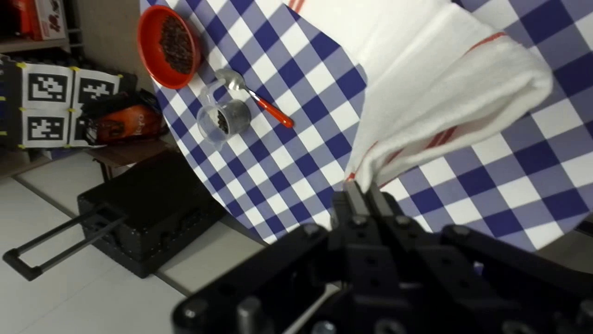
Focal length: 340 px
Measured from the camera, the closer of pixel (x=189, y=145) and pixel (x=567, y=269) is pixel (x=567, y=269).
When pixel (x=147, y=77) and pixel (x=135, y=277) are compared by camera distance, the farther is pixel (x=147, y=77).
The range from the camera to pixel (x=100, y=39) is 2.0 m.
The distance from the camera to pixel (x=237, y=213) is 0.9 m.
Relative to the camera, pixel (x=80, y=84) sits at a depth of 1.9 m.
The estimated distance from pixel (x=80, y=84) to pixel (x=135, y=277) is 1.2 m.
